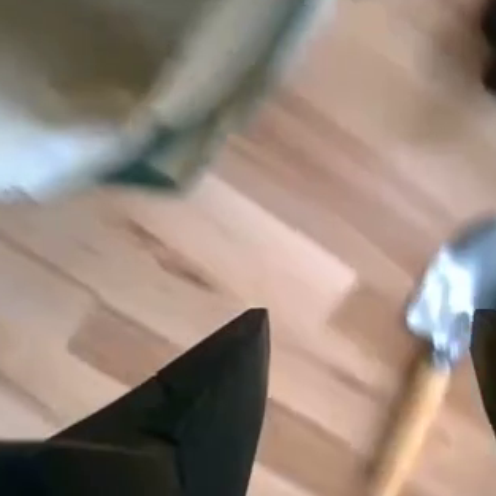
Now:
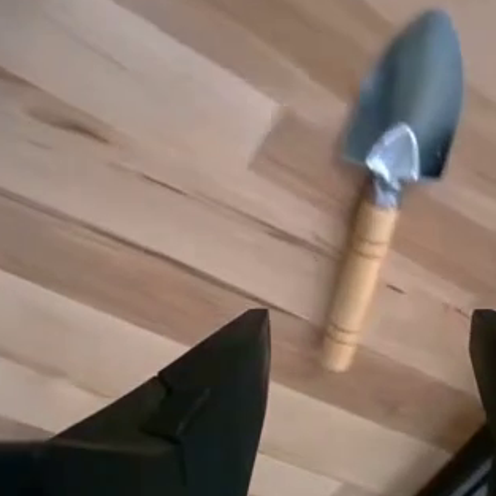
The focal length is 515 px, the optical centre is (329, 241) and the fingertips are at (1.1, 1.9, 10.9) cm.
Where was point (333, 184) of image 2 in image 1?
[395, 344]
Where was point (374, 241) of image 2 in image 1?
[427, 396]
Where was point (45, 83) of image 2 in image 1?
[174, 243]
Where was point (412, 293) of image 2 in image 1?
[459, 446]
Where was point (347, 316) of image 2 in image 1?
[398, 455]
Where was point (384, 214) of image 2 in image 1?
[438, 374]
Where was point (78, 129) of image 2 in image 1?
[192, 278]
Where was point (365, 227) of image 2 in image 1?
[420, 383]
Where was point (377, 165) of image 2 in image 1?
[436, 333]
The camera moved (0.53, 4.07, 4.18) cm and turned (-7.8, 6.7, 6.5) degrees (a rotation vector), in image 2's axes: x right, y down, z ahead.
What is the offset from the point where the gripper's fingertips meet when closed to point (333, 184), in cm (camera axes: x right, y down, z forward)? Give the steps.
Match in image 1: (395, 344)
Lens distortion: small
Without the rotation = (395, 344) rotated by (7.8, -6.7, -6.5) degrees = (341, 268)
Shift in y = 268 - 184 = 84 px
Pixels from centre = 268 - 241 = 27 px
Depth = (focal length * move down - pixels from centre * move ahead) / shift = (515 * 4.07 - 27 * 4.18) / 84 = (2096.05 - 112.86) / 84 = 1983.19 / 84 = 23.6 cm
Right of the camera = (x - centre x) * depth / focal length = (333 - 329) * 23.6 / 515 = 0.2 cm
Down from the camera = (y - centre y) * depth / focal length = (184 - 241) * 23.6 / 515 = -2.6 cm
Offset = (right, down, depth) - fingertips = (0.2, -2.6, 23.6) - (1.1, 1.9, 10.9) = (-0.9, -4.5, 12.7) cm
Between the fingers? no
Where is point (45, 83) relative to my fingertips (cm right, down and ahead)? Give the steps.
Match in image 1: (174, 243)
Lens distortion: small
Without the rotation = (174, 243) rotated by (7.8, -6.7, -6.5) degrees = (102, 193)
Shift in y = 193 - 83 = 110 px
Pixels from centre = 193 - 241 = -48 px
Depth = (focal length * move down - pixels from centre * move ahead) / shift = (515 * 4.07 - (-48) * 4.18) / 110 = (2096.05 - (-200.64)) / 110 = 2296.69 / 110 = 20.9 cm
Right of the camera ≈ -11.7 cm
Down from the camera ≈ -6.5 cm
Offset = (right, down, depth) - fingertips = (-11.7, -6.5, 20.9) - (1.1, 1.9, 10.9) = (-12.8, -8.4, 10.0) cm
Between the fingers? no
